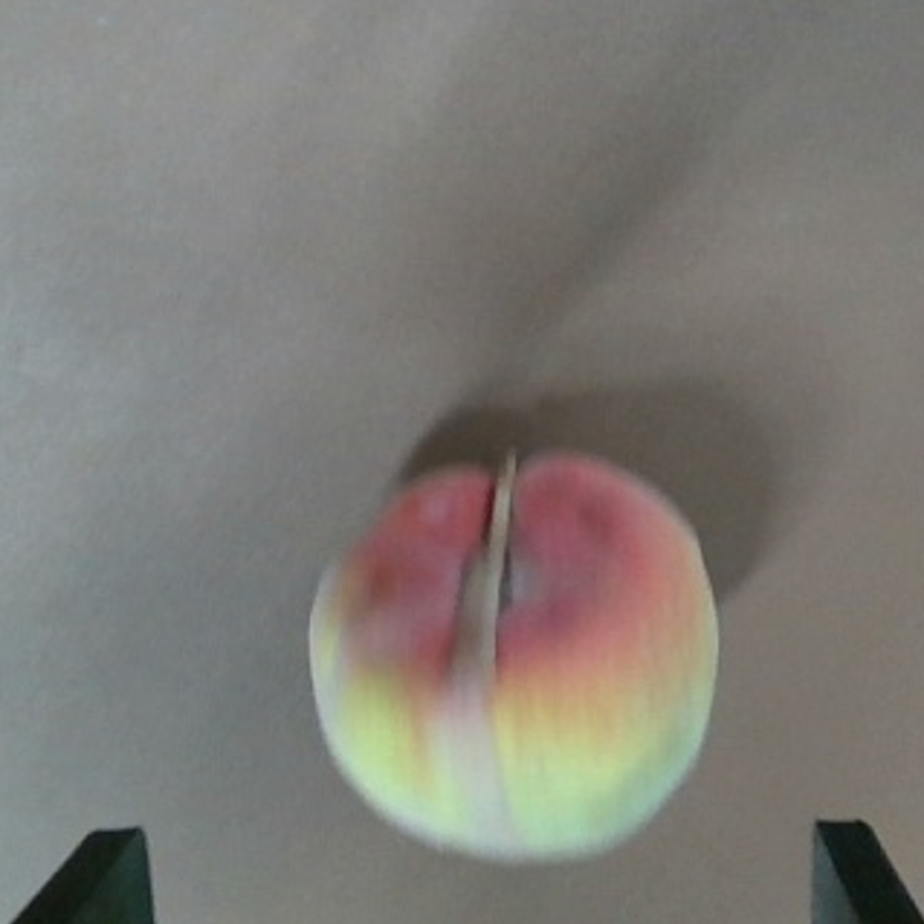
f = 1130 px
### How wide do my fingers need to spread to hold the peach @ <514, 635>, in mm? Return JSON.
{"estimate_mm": 72}

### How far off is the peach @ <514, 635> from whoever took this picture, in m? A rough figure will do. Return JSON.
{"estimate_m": 0.18}

